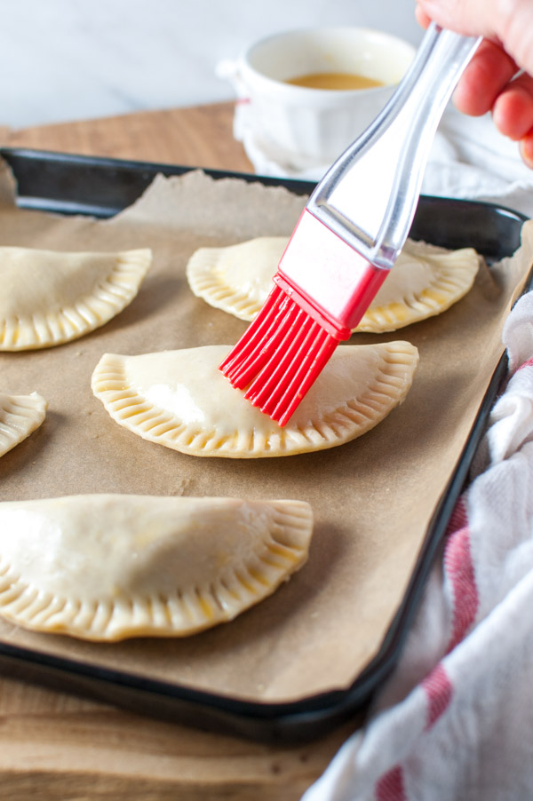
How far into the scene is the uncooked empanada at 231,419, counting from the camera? 447 mm
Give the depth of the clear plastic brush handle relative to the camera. 413 mm
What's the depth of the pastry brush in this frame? 408 mm
